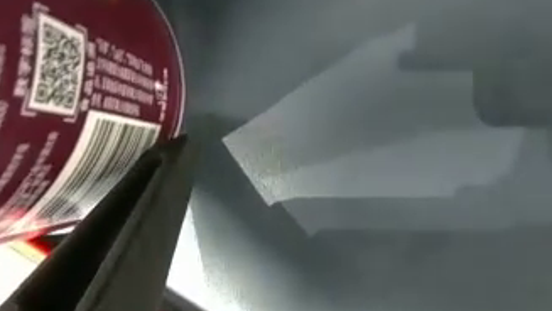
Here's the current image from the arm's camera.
Query: Let me know the depth of the point at x=44, y=215. Answer in a sentence.
Result: Judging by eye, the point at x=44, y=215 is 0.113 metres from the camera.
Query: Let me know the depth of the point at x=156, y=112. Answer in a sentence.
Result: Judging by eye, the point at x=156, y=112 is 0.129 metres from the camera.
Query: Let me know the depth of the point at x=375, y=207. Answer in a sentence.
Result: Judging by eye, the point at x=375, y=207 is 0.139 metres from the camera.
Query: Let me know the depth of the point at x=27, y=112. Answer in a sentence.
Result: Judging by eye, the point at x=27, y=112 is 0.092 metres from the camera.
Query: Let me know the depth of the point at x=235, y=249. Answer in a sentence.
Result: Judging by eye, the point at x=235, y=249 is 0.142 metres from the camera.
Query: Let me know the depth of the point at x=478, y=56. Answer in a sentence.
Result: Judging by eye, the point at x=478, y=56 is 0.139 metres from the camera.
